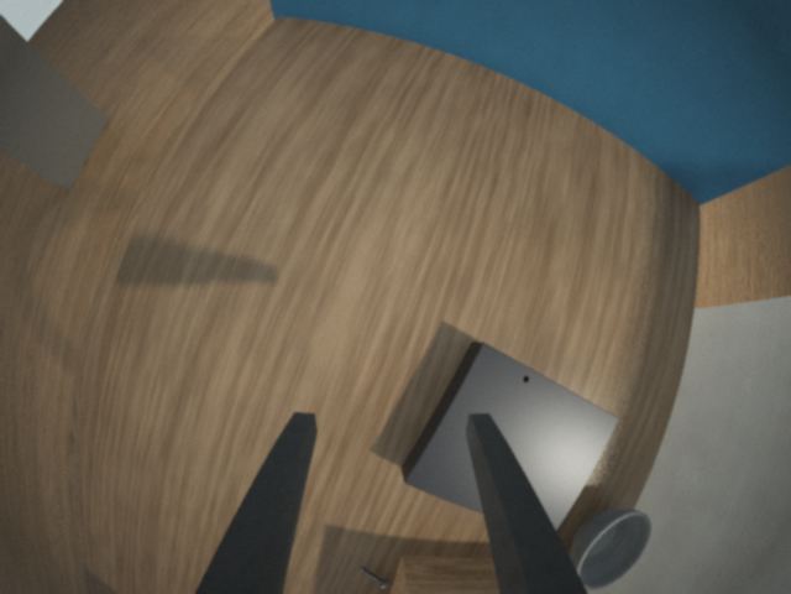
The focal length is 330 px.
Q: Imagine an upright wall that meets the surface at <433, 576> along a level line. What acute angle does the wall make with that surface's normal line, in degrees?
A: 90
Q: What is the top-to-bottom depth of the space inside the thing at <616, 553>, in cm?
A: 3.6
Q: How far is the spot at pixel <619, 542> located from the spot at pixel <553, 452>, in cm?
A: 17.2
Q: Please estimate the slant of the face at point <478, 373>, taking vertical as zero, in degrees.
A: 90
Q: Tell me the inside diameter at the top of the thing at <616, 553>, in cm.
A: 8.2
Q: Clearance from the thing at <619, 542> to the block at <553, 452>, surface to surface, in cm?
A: 3.6
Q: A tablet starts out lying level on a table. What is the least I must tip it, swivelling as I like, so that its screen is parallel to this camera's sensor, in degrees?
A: 7
